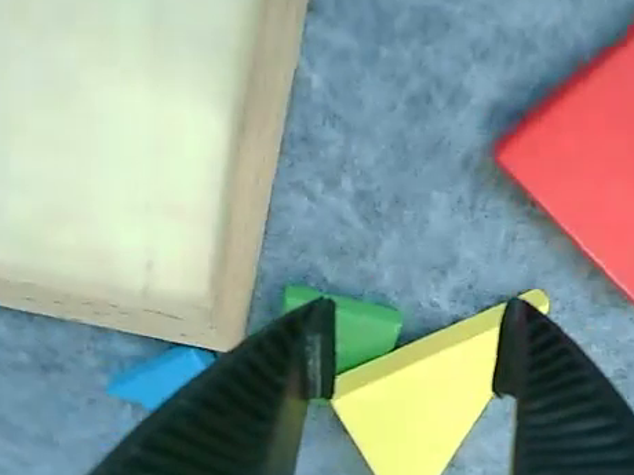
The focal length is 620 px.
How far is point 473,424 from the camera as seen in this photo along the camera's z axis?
192mm

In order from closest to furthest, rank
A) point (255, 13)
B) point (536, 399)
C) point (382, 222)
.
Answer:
point (536, 399)
point (255, 13)
point (382, 222)

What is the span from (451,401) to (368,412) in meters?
0.025

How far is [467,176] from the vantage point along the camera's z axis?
0.165 metres

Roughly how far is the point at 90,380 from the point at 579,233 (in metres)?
0.156

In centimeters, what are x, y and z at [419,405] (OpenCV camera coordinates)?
(3.0, 4.9, 18.4)

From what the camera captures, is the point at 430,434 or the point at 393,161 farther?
the point at 430,434

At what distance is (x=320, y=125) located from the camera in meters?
0.163

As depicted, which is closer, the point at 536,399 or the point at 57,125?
the point at 536,399

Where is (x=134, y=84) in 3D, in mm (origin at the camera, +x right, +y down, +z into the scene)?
(-46, -39, 162)

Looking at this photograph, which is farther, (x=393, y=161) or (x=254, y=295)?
(x=254, y=295)

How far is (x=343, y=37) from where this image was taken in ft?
0.500

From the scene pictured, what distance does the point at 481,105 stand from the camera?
0.510ft

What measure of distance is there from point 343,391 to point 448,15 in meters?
0.106

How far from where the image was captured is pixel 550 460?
82 millimetres

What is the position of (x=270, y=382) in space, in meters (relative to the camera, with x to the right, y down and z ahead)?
(-0.007, 0.022, 0.099)

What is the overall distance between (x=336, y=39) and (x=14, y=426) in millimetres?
167

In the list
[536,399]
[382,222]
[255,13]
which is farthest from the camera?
[382,222]

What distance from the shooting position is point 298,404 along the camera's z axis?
0.105 metres

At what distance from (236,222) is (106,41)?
2.16 inches

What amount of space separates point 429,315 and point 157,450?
0.368 ft

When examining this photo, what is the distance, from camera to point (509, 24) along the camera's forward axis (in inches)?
5.75

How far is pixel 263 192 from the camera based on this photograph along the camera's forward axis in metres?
0.164
